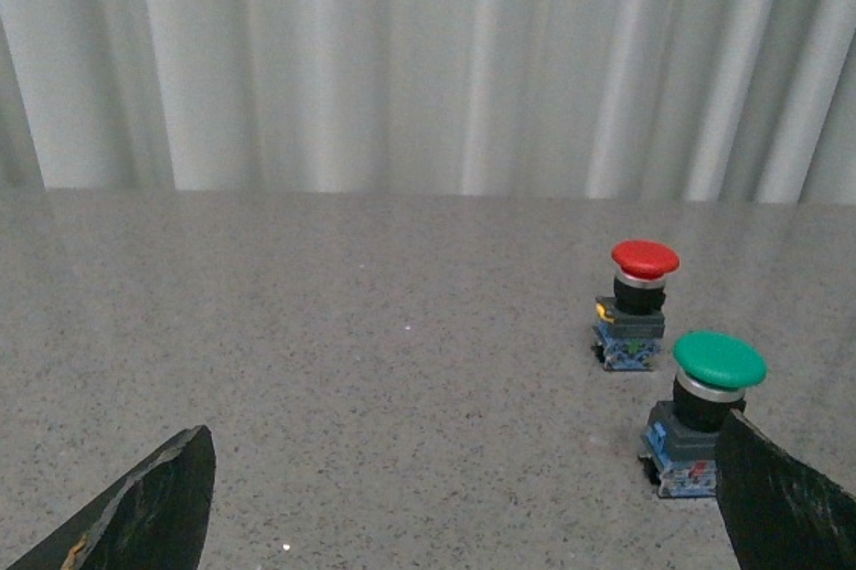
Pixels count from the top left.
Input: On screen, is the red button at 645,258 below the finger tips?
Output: No.
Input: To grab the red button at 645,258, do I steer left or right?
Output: Right.
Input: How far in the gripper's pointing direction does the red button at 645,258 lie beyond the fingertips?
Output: About 244 millimetres.
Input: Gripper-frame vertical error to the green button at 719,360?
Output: Down 83 millimetres.
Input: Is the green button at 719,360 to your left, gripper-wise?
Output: No.
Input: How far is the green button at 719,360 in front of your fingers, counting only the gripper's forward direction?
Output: About 143 millimetres.
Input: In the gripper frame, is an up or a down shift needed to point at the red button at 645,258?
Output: Down.
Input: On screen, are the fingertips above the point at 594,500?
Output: Yes.
